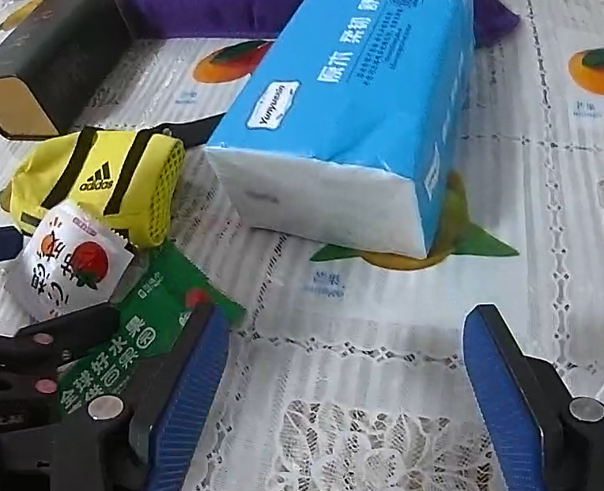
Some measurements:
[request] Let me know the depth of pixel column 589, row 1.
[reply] The scene depth at pixel column 589, row 1 is 28.0 cm.
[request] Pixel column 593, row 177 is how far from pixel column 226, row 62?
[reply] The distance from pixel column 226, row 62 to pixel column 593, row 177 is 24.3 cm.
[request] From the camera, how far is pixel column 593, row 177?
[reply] Pixel column 593, row 177 lies at roughly 20.2 cm from the camera.
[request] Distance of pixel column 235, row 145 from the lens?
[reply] The camera is separated from pixel column 235, row 145 by 18.5 cm.
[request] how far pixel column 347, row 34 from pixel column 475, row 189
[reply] The direct distance between pixel column 347, row 34 and pixel column 475, row 189 works out to 9.3 cm.
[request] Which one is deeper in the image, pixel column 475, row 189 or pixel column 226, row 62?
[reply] Comparing pixel column 475, row 189 and pixel column 226, row 62, the more distant object is pixel column 226, row 62.
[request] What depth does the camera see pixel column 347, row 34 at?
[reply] The estimated depth of pixel column 347, row 34 from the camera is 20.4 cm.
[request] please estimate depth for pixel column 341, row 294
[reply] Pixel column 341, row 294 lies at roughly 20.0 cm from the camera.
